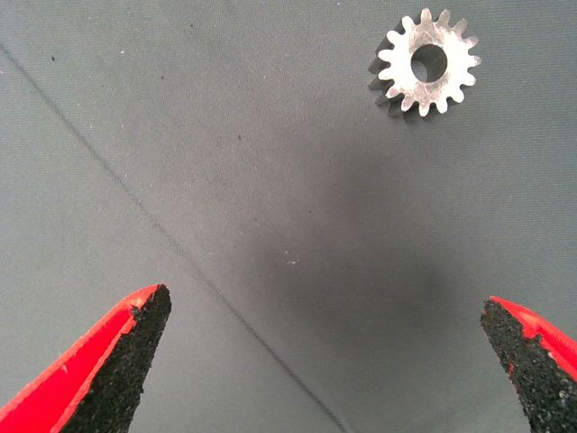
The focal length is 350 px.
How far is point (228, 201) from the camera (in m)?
0.182
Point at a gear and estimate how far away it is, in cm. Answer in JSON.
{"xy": [421, 40], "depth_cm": 14.1}
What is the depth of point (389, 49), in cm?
14.9
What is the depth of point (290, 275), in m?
0.188
